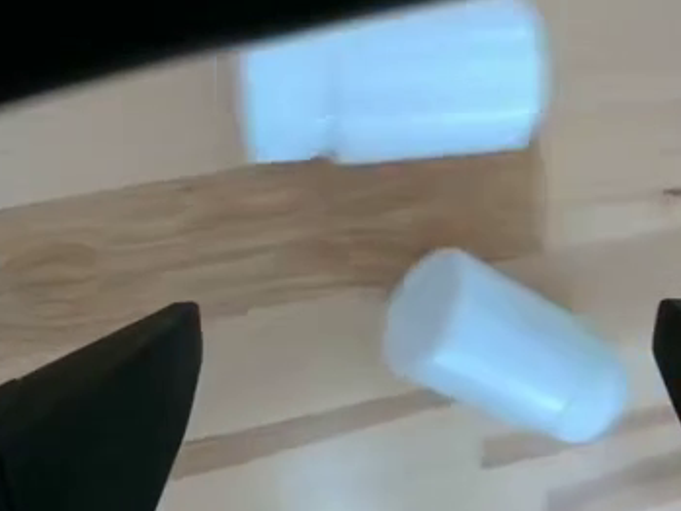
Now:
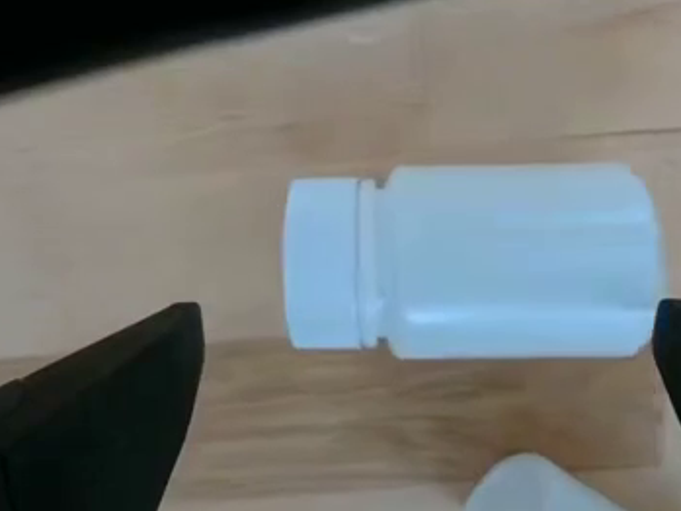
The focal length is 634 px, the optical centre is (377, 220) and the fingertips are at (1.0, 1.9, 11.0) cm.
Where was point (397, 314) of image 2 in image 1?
[339, 123]
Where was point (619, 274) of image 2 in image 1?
[507, 83]
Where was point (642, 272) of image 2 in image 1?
[523, 76]
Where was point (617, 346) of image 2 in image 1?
[506, 138]
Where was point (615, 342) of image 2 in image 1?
[504, 135]
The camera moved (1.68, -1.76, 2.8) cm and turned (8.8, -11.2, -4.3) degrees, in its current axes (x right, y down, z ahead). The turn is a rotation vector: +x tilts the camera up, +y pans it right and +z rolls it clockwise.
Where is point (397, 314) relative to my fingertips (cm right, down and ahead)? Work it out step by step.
Match in image 1: (339, 123)
Lens distortion: small
Corrected for the turn = (339, 123) rotated by (-8.8, 11.2, 4.3) degrees = (467, 223)
Disparity in y = 223 - 314 = -91 px
Pixels from centre = 223 - 220 = 3 px
Depth = (focal length · move down - pixels from centre · move ahead) / disparity = (634 · (-1.76) - 3 · 2.8) / (-91) = (-1115.84 - 8.4) / (-91) = -1124.24 / (-91) = 12.4 cm
Right of the camera = (x - centre x) · depth / focal length = (397 - 377) · 12.4 / 634 = 0.4 cm
Down from the camera = (y - centre y) · depth / focal length = (314 - 220) · 12.4 / 634 = 1.8 cm
Offset = (right, down, depth) - fingertips = (0.4, 1.8, 12.4) - (1.0, 1.9, 11.0) = (-0.6, -0.1, 1.4) cm
Would the fingertips close on that exact spot? maybe
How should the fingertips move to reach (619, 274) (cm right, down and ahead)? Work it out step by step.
Match in image 1: (507, 83)
Lens distortion: small
Corrected for the turn = (507, 83) rotated by (-8.8, 11.2, 4.3) degrees = (646, 192)
Disparity in y = 192 - 274 = -82 px
Pixels from centre = 192 - 220 = -28 px
Depth = (focal length · move down - pixels from centre · move ahead) / disparity = (634 · (-1.76) - (-28) · 2.8) / (-82) = (-1115.84 - (-78.4)) / (-82) = -1037.44 / (-82) = 12.7 cm
Right of the camera = (x - centre x) · depth / focal length = (619 - 377) · 12.7 / 634 = 4.8 cm
Down from the camera = (y - centre y) · depth / focal length = (274 - 220) · 12.7 / 634 = 1.1 cm
Offset = (right, down, depth) - fingertips = (4.8, 1.1, 12.7) - (1.0, 1.9, 11.0) = (3.8, -0.8, 1.7) cm
Would the fingertips close on that exact spot? no
